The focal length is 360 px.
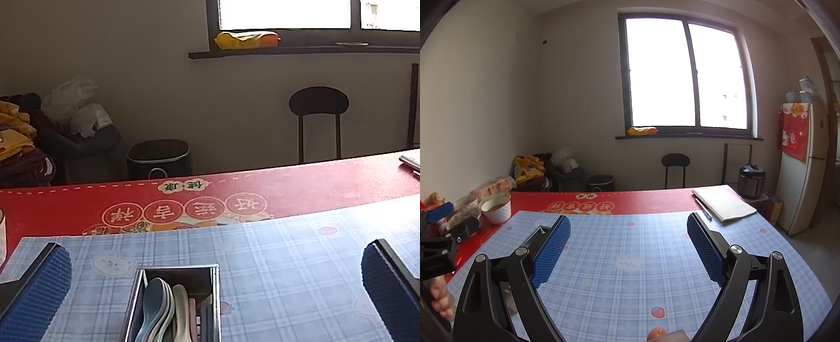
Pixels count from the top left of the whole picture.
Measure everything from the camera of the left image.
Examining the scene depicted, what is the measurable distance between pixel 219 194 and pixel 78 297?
33.7cm

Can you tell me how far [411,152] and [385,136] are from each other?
0.894m

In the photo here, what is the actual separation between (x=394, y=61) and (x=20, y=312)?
170.3 centimetres

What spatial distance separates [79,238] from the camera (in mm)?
553

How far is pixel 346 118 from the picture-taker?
1501 millimetres

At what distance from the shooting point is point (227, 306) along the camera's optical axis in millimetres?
404

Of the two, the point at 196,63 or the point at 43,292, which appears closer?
the point at 43,292

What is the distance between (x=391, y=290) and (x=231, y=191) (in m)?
0.598

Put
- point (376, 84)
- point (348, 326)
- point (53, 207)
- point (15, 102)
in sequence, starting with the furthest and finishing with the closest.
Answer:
point (376, 84)
point (15, 102)
point (53, 207)
point (348, 326)

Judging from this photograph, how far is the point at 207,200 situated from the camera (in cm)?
65.7

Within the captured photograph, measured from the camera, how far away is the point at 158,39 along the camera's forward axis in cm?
131.8

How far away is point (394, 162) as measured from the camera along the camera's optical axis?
73.9 centimetres

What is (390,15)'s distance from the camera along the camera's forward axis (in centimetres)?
149.9

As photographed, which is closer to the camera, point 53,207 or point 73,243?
point 73,243

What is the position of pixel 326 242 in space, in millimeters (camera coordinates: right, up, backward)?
(169, -107, -506)

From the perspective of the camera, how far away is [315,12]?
4.807 ft

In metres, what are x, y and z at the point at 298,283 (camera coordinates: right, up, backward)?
(0.110, -0.142, -0.430)
